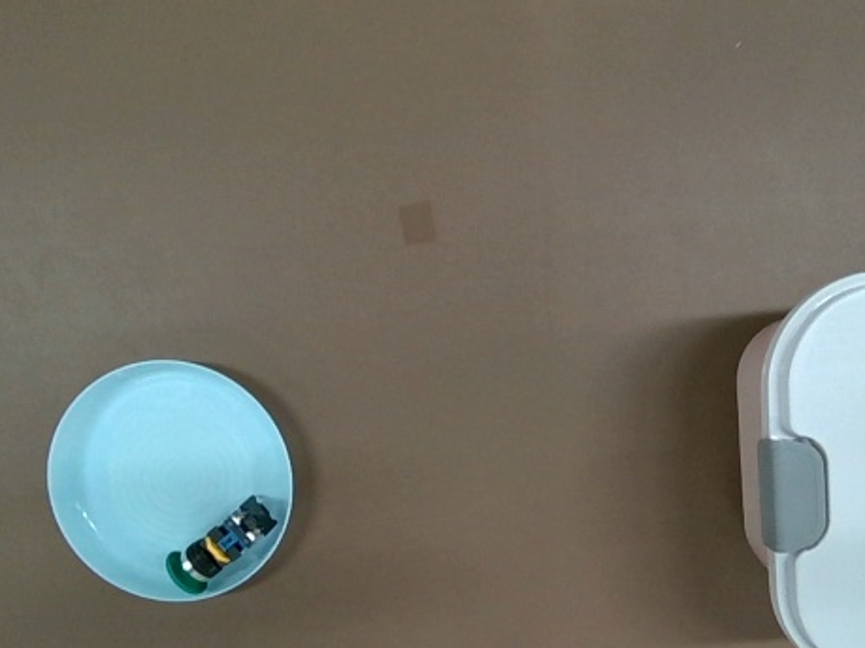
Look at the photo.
Operator: Tell me if the blue plate at 161,445 would slide into a 15 inches opening without touching the sides. Answer yes or no.
Robot: Yes.
